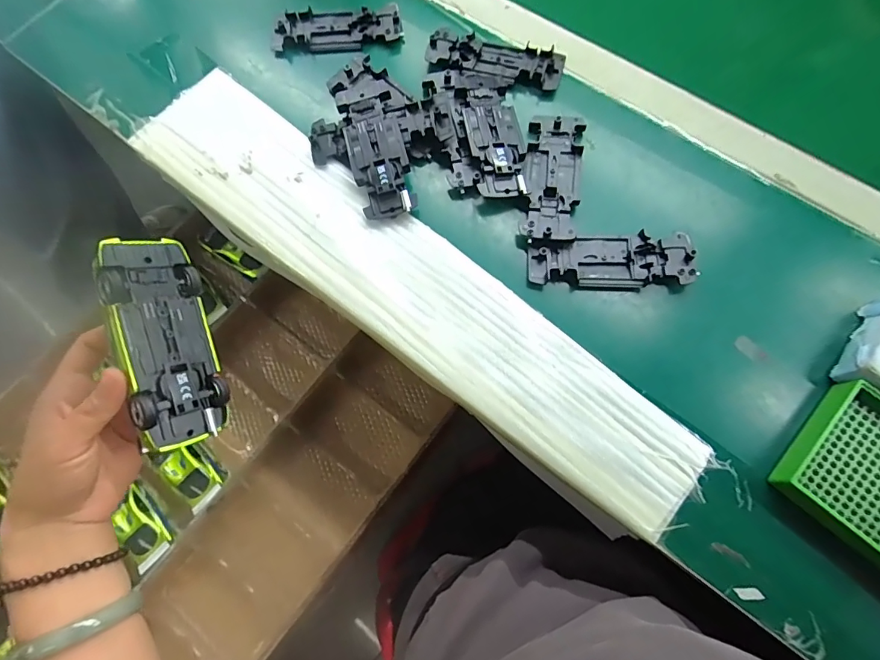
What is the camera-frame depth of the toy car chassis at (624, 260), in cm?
35.5
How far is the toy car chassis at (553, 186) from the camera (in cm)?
38.1
